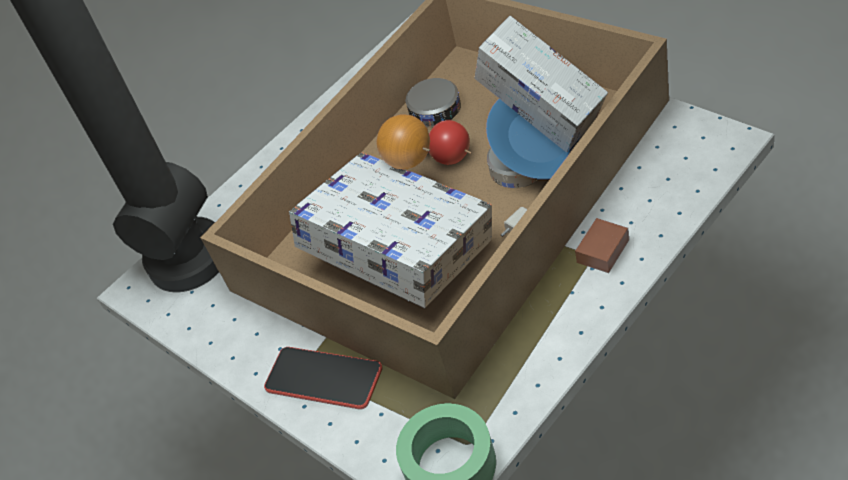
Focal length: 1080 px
Question: Please determine how far apart the phone near x=323, y=377 and the can near x=433, y=101 are.
Answer: The straight-line distance between the phone near x=323, y=377 and the can near x=433, y=101 is 50 centimetres.

Question: The can near x=433, y=101 — depth?
Answer: In this image, the depth of the can near x=433, y=101 is roughly 169 centimetres.

Question: Along the viewing direction, how far away is the phone near x=323, y=377?
Answer: As far as I can tell, the phone near x=323, y=377 is 142 centimetres from the camera.

